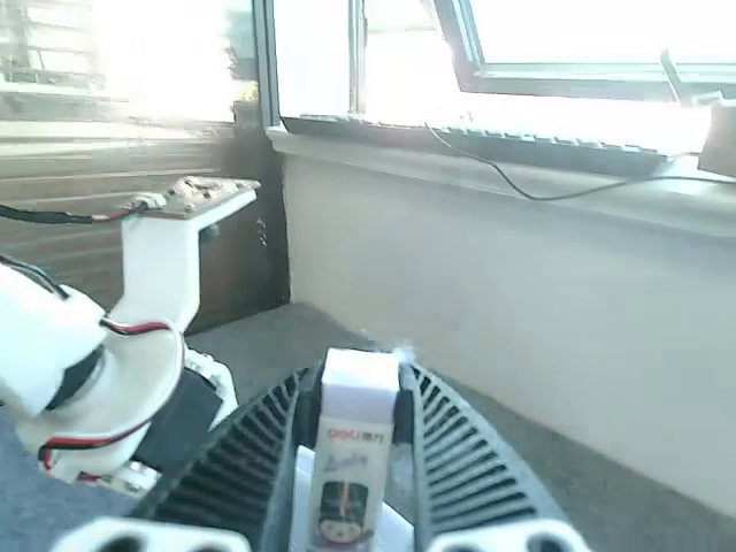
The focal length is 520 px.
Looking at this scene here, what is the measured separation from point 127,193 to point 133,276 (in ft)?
1.669

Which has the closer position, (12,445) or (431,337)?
(12,445)

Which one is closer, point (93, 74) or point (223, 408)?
point (223, 408)

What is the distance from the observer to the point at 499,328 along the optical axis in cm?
58.2

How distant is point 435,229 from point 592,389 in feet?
0.781

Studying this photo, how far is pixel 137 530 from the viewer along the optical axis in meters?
0.071

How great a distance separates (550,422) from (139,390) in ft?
1.655

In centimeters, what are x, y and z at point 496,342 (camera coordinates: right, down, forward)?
(13.1, 7.5, 59.1)

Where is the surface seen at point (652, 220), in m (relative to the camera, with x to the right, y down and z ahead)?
(0.208, -0.043, 0.399)

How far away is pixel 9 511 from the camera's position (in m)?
0.437

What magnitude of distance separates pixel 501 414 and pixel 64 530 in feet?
1.436

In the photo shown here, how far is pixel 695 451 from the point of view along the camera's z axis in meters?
0.474

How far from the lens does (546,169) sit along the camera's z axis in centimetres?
44.1

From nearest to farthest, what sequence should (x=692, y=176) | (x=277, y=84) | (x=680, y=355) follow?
(x=692, y=176), (x=680, y=355), (x=277, y=84)

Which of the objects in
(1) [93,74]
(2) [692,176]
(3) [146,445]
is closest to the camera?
(3) [146,445]

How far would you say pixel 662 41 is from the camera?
0.709 metres

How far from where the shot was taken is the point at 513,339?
57.4cm

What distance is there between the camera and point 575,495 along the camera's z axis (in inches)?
19.15

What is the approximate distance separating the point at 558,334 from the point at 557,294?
4.3 centimetres

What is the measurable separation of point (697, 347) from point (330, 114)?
0.445 metres

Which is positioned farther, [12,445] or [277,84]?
[277,84]

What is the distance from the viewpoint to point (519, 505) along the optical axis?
3.24 inches

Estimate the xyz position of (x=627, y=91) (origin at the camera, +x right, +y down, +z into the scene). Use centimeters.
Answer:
(35.6, -26.9, 75.5)
